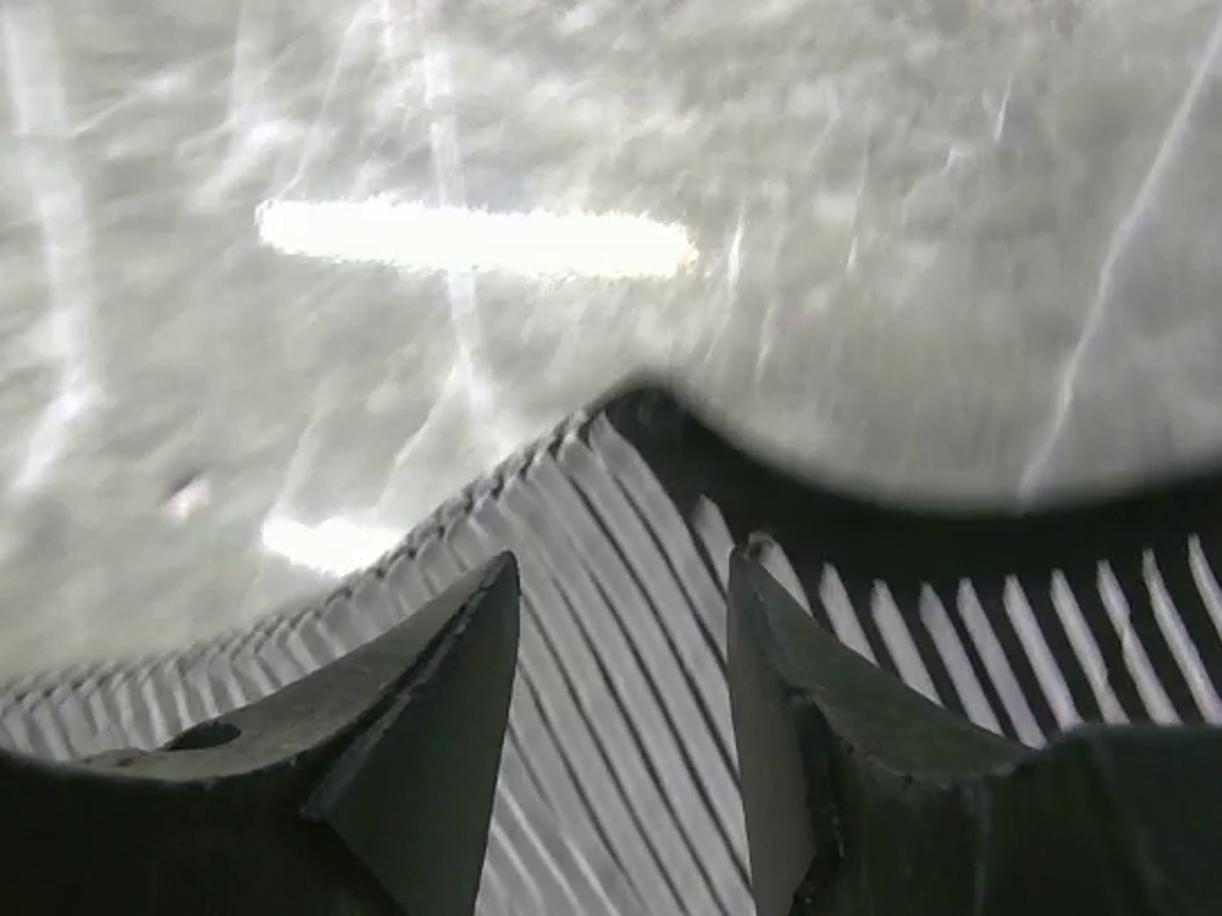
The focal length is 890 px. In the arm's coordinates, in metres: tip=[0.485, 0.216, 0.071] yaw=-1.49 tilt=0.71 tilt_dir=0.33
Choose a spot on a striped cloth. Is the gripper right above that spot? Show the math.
Striped cloth: pixel (1180, 604)
Where the gripper would land: (683, 497)
Error right in the picture ≈ 0.108 m
Error up in the picture ≈ -0.019 m
Picture right, in the arm's axes = (cos(yaw), sin(yaw)) = (cos(-1.49), sin(-1.49)) = (0.081, -0.997)
Picture up, in the arm's axes = (-sin(yaw), cos(yaw)) = (0.997, 0.081)
Move = error right * picture right + error up * picture up = 0.108 * (0.081, -0.997) + (-0.019) * (0.997, 0.081) = (-0.010, -0.109) m
Goal = tip + move = (0.485, 0.216) + (-0.010, -0.109) = (0.475, 0.107) m
Length of the move = sqrt((-0.010)^2 + (-0.109)^2) = 0.109 m
Lined up (within 0.02 m)? 0.109 >= 0.02, so no
